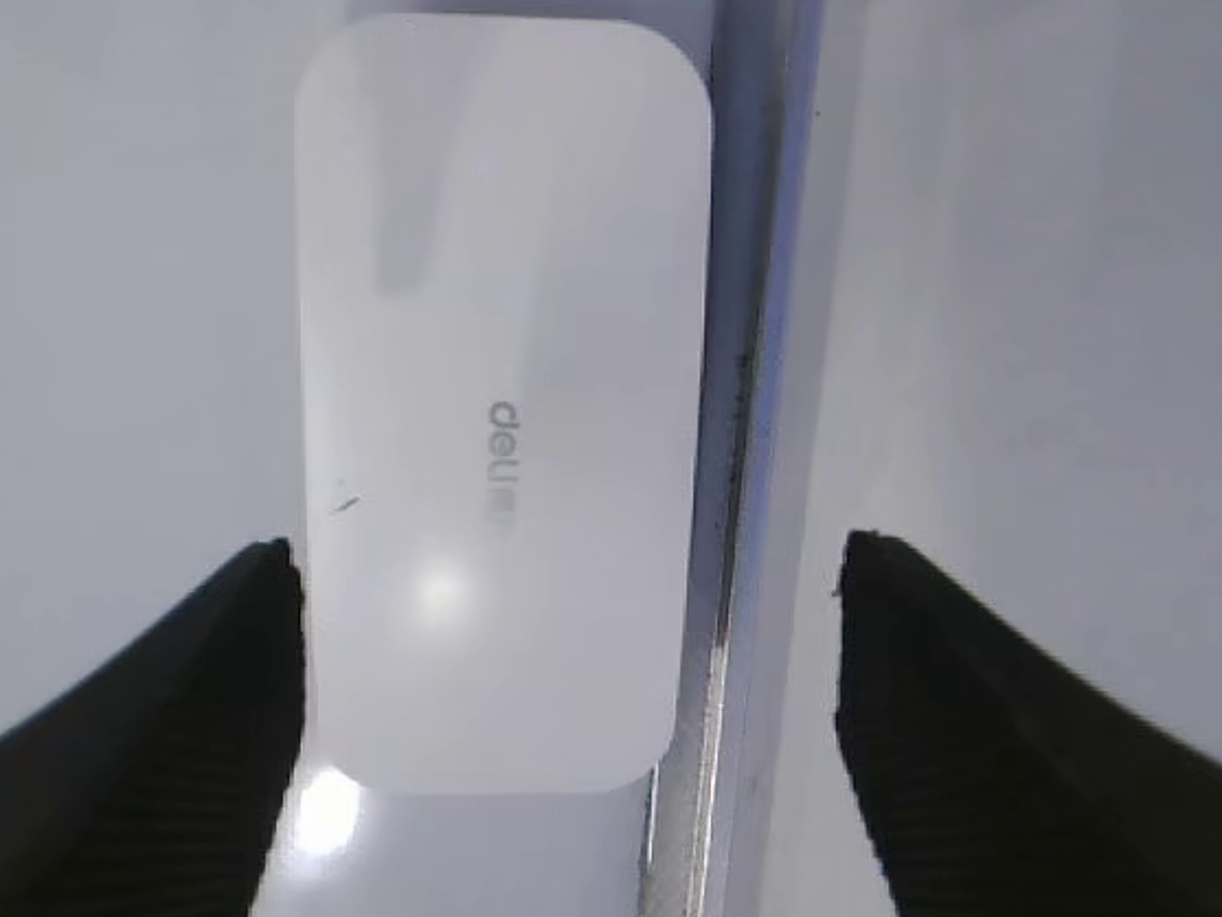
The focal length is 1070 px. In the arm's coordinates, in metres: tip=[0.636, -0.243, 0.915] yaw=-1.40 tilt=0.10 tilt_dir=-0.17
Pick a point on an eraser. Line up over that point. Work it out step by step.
Eraser: at (499, 488)
Going straight down, the gripper lands at: (550, 412)
Offset right in the image: about -0.008 m
Offset up in the image: about -0.014 m
Image right, in the arm's axes = (cos(yaw), sin(yaw)) = (cos(-1.40), sin(-1.40)) = (0.170, -0.985)
Image up, in the arm's axes = (-sin(yaw), cos(yaw)) = (0.985, 0.170)
Move = offset right * image right + offset up * image up = -0.008 * (0.170, -0.985) + (-0.014) * (0.985, 0.170) = (-0.015, 0.005) m
New position = tip + move = (0.636, -0.243) + (-0.015, 0.005) = (0.621, -0.238) m
Distance to move = sqrt((-0.015)^2 + 0.005^2) = 0.016 m
Lined up already (within 0.02 m)? 0.016 < 0.02, so yes
